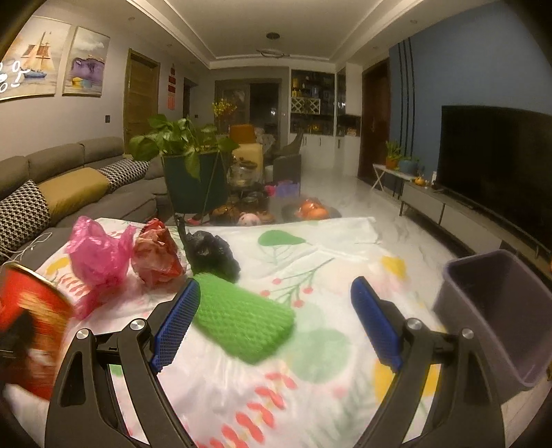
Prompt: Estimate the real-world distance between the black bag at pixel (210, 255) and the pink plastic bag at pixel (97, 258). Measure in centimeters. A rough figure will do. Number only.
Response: 14

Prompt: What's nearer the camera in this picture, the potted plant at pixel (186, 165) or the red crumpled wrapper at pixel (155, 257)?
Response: red crumpled wrapper

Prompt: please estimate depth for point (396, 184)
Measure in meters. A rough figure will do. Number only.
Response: 2.47

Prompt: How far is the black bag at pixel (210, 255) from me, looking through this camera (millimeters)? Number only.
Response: 243

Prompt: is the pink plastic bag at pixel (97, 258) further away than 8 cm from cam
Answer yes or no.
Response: yes

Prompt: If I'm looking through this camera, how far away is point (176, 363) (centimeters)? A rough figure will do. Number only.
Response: 15

